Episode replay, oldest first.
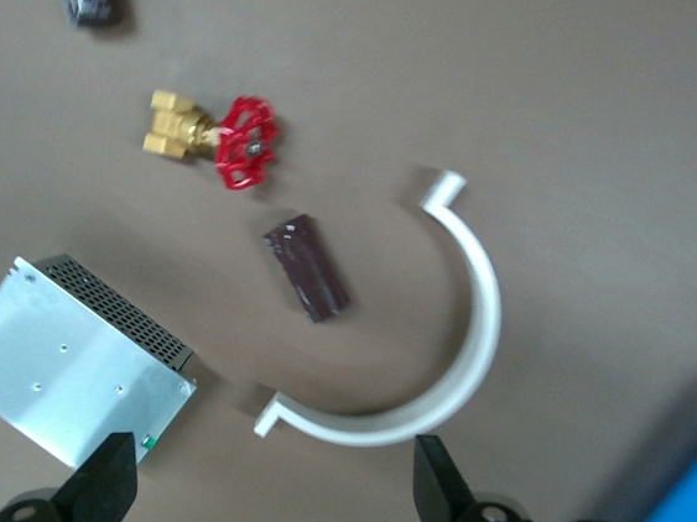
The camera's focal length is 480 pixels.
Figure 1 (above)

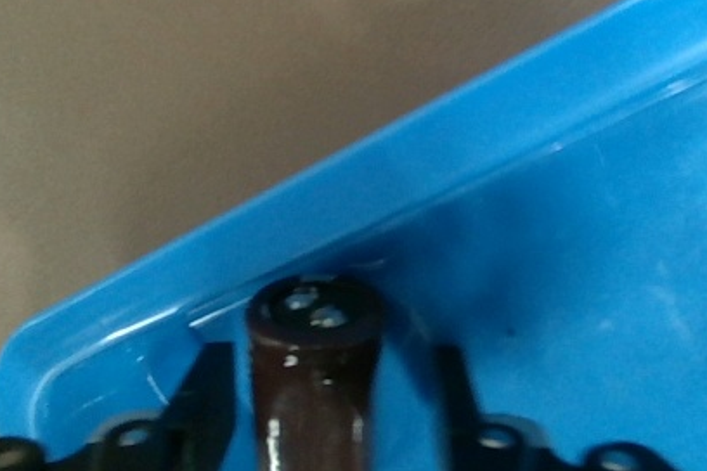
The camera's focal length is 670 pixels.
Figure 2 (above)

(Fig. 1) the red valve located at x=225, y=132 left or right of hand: Left
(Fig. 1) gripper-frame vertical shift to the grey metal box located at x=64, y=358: 0.4 cm up
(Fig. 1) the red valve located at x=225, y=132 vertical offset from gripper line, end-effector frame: 13.0 cm up
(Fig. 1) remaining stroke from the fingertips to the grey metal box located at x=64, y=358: 12.5 cm
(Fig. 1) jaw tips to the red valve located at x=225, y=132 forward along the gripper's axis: 9.3 cm
